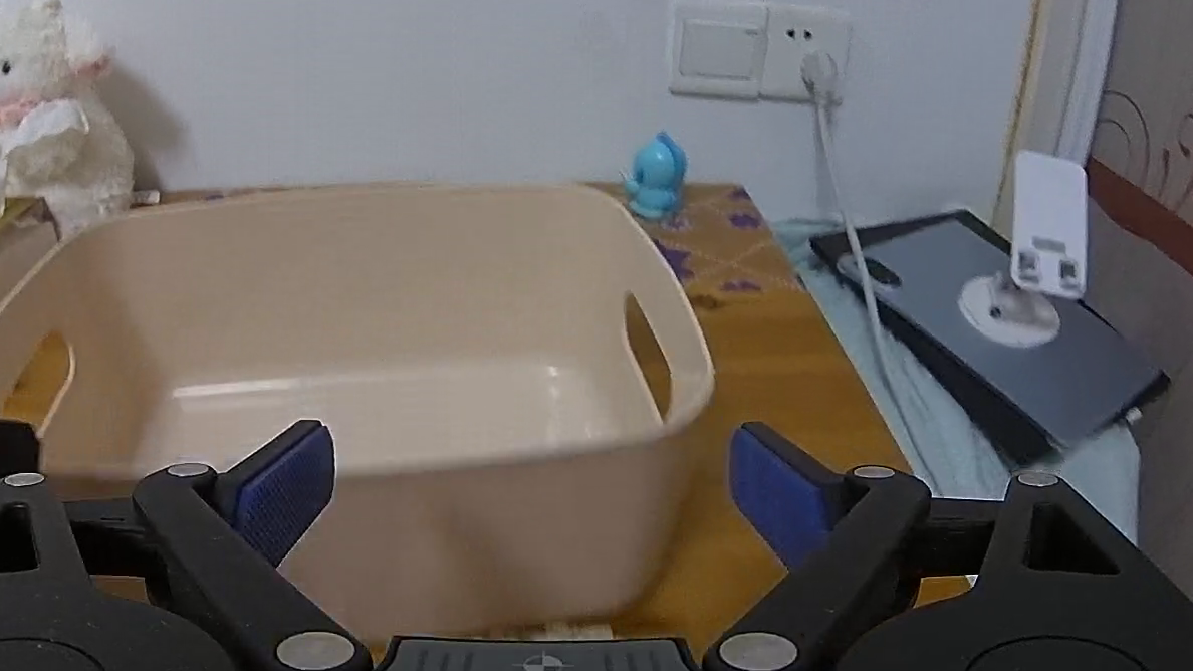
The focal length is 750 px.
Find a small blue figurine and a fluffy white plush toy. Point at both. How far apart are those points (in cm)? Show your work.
Small blue figurine: at (655, 182), depth ≈ 61.1 cm
Fluffy white plush toy: at (63, 150), depth ≈ 53.3 cm
Gap across the image ≈ 49.3 cm
Depth gap = 61.1 − 53.3 = 7.8 cm
Distance = √(gap across the image² + depth gap²) = √(49.3² + 7.8²) = 49.9 cm
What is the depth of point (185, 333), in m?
0.40
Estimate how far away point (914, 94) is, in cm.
66.8
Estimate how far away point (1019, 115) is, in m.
0.68
